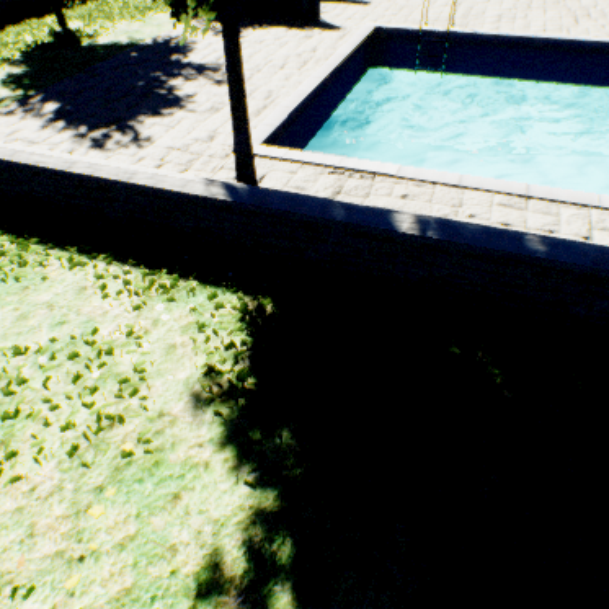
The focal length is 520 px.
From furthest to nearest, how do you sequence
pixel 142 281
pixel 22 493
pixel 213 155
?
pixel 213 155 > pixel 142 281 > pixel 22 493

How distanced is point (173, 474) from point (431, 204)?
14.5 ft

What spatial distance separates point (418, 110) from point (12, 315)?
39.7ft

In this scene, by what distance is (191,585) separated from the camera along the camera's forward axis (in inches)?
133

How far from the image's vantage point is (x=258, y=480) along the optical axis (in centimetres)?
387

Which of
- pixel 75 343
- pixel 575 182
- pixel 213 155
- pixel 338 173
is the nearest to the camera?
pixel 75 343

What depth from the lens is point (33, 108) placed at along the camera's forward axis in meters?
9.21

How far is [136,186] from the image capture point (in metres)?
5.56

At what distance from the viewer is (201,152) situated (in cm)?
774

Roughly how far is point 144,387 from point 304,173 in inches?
156

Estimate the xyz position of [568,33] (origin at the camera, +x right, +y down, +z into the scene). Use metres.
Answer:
(6.44, -6.65, 12.23)

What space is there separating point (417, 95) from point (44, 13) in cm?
1138

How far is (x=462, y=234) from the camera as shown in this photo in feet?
15.3

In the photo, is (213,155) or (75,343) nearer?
(75,343)

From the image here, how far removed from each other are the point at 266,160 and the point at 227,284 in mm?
2853

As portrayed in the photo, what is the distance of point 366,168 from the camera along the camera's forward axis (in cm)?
716

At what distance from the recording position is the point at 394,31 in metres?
12.9

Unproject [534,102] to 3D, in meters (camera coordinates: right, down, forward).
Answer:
(5.84, -5.20, 12.93)

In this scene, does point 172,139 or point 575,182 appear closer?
point 172,139

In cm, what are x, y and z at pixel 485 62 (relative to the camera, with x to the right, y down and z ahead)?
(456, -614, 1269)

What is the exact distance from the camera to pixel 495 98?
1318 centimetres

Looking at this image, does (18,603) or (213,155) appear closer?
(18,603)

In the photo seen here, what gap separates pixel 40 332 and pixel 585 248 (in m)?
4.97
